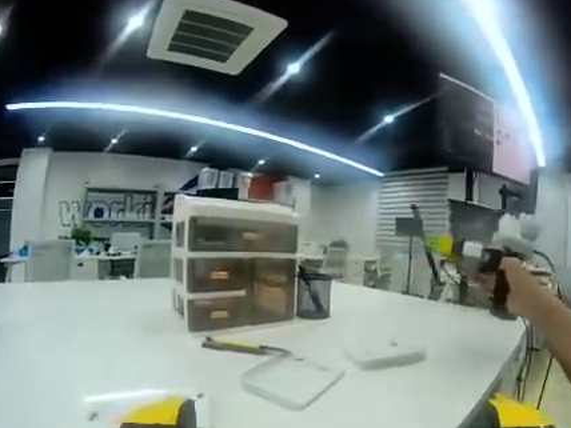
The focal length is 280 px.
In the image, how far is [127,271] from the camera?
2.617 m

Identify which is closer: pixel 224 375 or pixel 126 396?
pixel 126 396

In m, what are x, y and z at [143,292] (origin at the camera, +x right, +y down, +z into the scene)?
(-0.462, 0.221, 0.791)

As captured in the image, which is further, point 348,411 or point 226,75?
point 226,75

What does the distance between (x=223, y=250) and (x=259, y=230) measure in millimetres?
81

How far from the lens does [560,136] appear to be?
212.7cm

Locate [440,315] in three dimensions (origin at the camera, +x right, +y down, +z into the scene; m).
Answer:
(0.421, 0.267, 0.644)

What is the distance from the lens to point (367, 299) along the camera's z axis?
0.860m

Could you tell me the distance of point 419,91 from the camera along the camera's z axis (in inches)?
104.83

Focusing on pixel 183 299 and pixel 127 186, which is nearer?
pixel 183 299

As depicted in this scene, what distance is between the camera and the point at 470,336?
445mm

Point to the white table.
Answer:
[27, 372]

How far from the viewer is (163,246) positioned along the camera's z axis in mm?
2034

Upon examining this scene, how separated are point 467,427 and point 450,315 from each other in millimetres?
536

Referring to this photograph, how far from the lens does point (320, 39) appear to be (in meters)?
2.169

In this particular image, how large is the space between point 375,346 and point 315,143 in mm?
4393

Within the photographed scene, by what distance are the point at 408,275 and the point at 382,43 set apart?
3.515 m

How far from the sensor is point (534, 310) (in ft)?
0.880
